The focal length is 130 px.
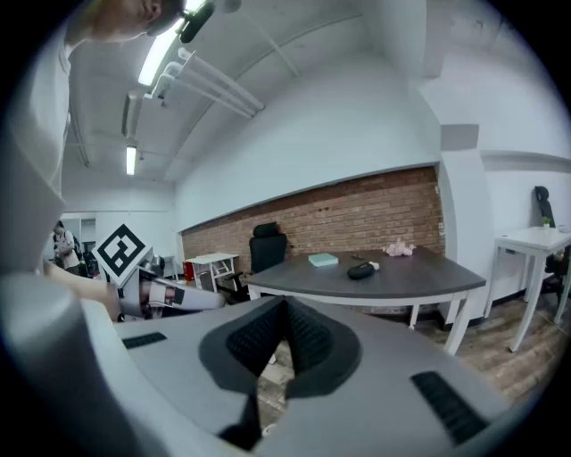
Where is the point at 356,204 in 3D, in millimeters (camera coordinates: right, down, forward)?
(642, -217, 1152)

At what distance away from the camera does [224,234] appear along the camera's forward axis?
223.8 cm

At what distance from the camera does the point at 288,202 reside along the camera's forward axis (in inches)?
60.36

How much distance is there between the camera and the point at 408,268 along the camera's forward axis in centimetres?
55.0

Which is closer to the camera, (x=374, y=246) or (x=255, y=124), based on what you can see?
(x=374, y=246)

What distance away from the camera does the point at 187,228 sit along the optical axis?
3.057 m

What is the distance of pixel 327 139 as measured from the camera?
1124mm

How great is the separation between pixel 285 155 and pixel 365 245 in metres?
1.233

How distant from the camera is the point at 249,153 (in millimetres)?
1673

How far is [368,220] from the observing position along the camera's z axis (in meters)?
1.102

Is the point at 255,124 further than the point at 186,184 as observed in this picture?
No

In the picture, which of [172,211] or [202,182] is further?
[172,211]

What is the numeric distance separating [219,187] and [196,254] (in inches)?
78.36

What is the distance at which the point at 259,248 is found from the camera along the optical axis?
1.566m

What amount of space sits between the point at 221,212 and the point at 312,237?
151.3cm

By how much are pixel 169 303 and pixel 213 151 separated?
2917 millimetres

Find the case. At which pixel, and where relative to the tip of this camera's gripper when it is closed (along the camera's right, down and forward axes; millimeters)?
[360, 270], offset (354, 147, 463)

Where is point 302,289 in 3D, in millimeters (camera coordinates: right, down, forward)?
(69, 283, 586)
